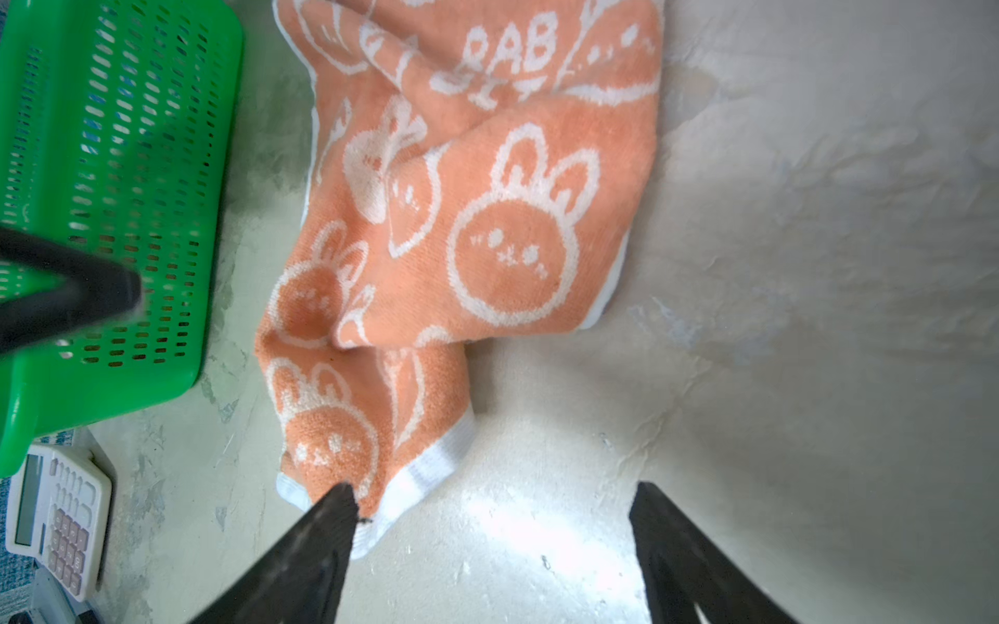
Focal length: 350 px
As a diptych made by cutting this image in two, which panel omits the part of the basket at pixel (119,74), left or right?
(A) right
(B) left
(A)
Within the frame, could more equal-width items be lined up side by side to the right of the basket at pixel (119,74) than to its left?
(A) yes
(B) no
(A)
